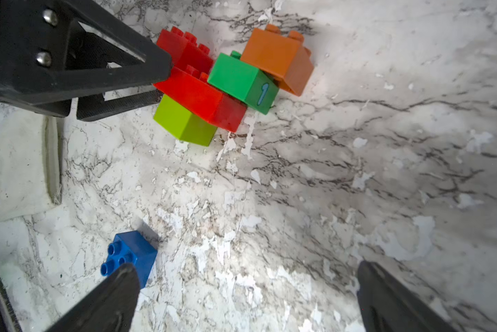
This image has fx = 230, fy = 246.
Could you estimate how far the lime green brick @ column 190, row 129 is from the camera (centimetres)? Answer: Maybe 15.6 cm.
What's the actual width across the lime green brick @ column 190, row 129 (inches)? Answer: Something like 0.7 in.
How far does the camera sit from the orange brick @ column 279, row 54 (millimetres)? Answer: The orange brick @ column 279, row 54 sits about 126 mm away.
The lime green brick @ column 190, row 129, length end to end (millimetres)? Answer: Maybe 43 mm.
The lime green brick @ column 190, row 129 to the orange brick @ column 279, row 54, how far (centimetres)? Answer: Around 7.2 cm.
